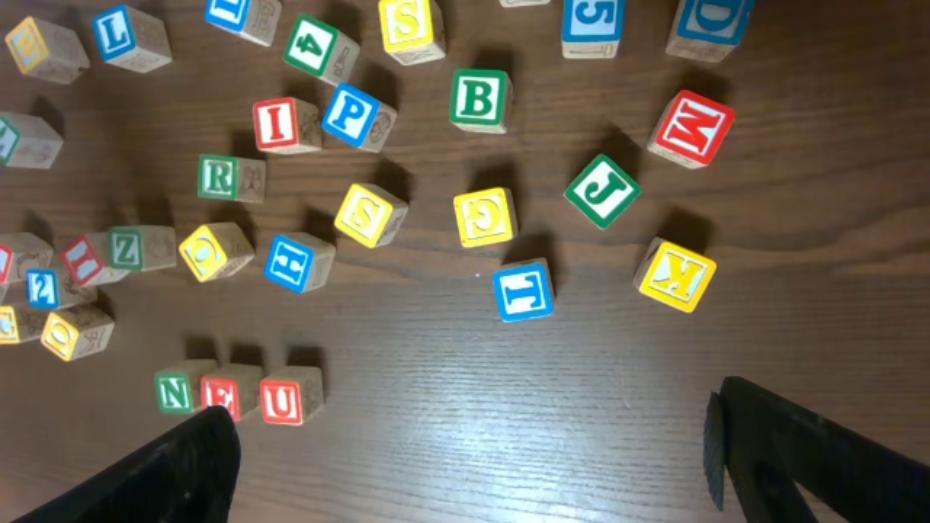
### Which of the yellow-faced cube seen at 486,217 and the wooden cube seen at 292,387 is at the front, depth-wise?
yellow-faced cube

